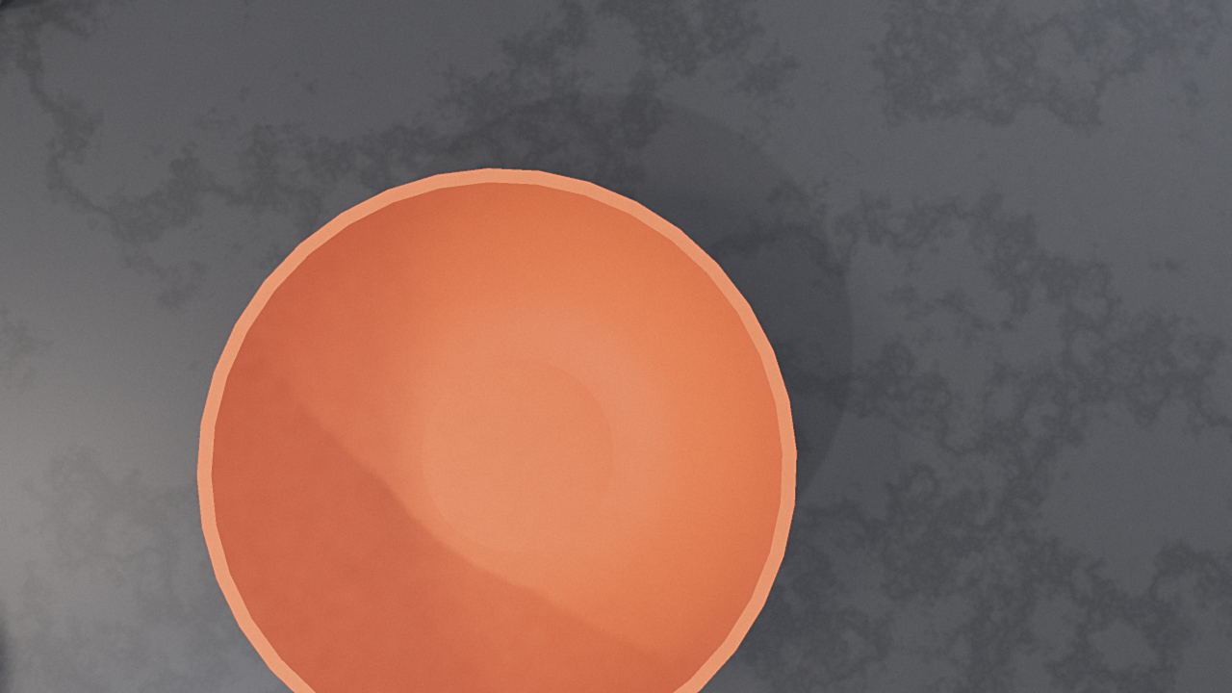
Q: In this picture, how far from the camera is the bowl at x=497, y=449?
[1] 0.257 metres
[2] 0.124 metres
A: [1] 0.257 metres
Q: For this image, determine the depth of the spot at pixel x=1007, y=479.
[1] 0.260 metres
[2] 0.148 metres
A: [1] 0.260 metres
Q: Please report the distance between the lens and the spot at pixel x=703, y=623.
[1] 0.103 metres
[2] 0.047 metres
[3] 0.224 metres
[4] 0.022 metres
A: [3] 0.224 metres
Q: Work out how far the spot at pixel x=983, y=361 is from the camera's viewpoint.
[1] 0.167 metres
[2] 0.262 metres
A: [2] 0.262 metres
Q: depth of the spot at pixel x=649, y=148
[1] 0.266 metres
[2] 0.168 metres
A: [1] 0.266 metres
Q: need distance the spot at pixel x=307, y=400 to the bowl at x=497, y=449
[1] 0.023 metres
[2] 0.049 metres
A: [2] 0.049 metres
Q: what is distance of the spot at pixel x=307, y=400 to the camera
[1] 0.101 metres
[2] 0.240 metres
[3] 0.065 metres
[4] 0.156 metres
A: [2] 0.240 metres
Q: Looking at this photo, what's the depth of the spot at pixel x=372, y=287?
[1] 0.516 metres
[2] 1.112 metres
[3] 0.239 metres
A: [3] 0.239 metres
